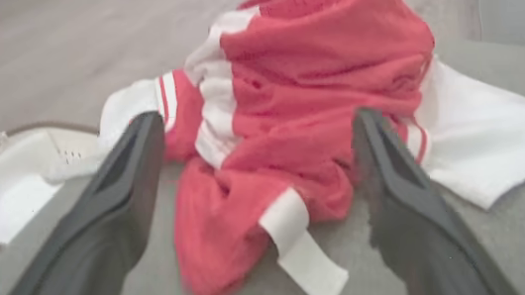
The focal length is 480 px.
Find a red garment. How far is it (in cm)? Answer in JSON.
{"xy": [323, 48], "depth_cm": 30.5}
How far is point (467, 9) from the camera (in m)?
1.680
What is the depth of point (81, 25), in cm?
156.5
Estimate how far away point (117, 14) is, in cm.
166.0
